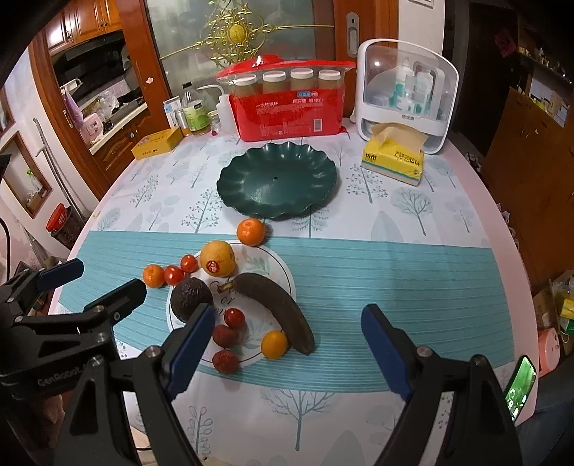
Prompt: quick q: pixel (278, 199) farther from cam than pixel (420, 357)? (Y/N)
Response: Y

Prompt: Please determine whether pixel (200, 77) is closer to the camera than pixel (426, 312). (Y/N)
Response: N

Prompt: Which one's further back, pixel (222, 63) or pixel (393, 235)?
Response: pixel (222, 63)

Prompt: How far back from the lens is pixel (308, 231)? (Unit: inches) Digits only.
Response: 14.3

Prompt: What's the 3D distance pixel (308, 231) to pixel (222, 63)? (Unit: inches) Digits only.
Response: 26.1

